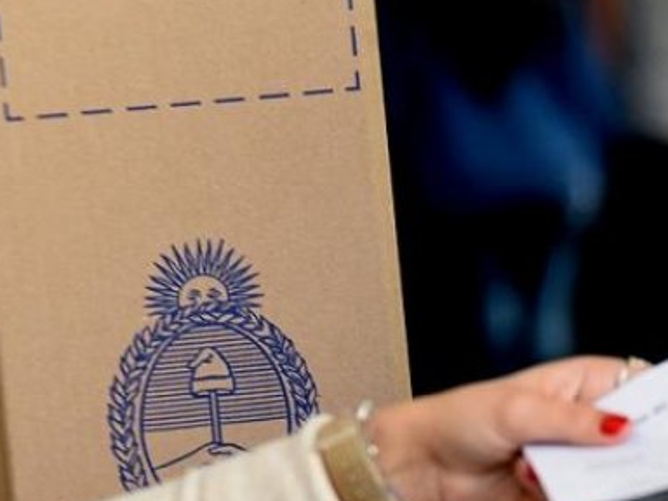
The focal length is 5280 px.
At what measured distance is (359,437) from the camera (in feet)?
8.24

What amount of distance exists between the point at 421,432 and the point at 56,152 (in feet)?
2.59

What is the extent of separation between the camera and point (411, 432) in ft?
8.75

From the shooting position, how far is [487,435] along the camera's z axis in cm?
266

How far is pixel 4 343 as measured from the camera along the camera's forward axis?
341cm

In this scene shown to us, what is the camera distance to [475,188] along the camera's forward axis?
10.6 m

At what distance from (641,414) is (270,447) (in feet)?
0.92

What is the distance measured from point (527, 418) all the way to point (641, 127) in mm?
8793

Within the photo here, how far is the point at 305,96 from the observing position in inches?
136

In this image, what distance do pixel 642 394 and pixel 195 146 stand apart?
0.76m

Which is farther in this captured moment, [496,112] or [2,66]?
[496,112]

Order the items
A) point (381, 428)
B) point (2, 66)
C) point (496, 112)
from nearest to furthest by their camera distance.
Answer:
point (381, 428) < point (2, 66) < point (496, 112)

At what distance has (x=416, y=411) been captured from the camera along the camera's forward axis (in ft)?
8.85

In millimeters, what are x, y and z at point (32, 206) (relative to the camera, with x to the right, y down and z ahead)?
(-194, -29, 3401)

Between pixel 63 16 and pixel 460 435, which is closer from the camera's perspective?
pixel 460 435

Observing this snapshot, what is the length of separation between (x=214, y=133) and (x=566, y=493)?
90cm

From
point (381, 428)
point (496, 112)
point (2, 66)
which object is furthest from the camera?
point (496, 112)

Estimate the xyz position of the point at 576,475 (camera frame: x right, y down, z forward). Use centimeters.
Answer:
(12, 11, 263)

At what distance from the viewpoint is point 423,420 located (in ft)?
8.79

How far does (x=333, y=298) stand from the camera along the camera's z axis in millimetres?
3491

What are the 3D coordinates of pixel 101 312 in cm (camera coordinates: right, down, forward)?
(-15, 4, 345)

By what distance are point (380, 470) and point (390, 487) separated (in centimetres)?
2

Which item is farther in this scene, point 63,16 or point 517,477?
point 63,16
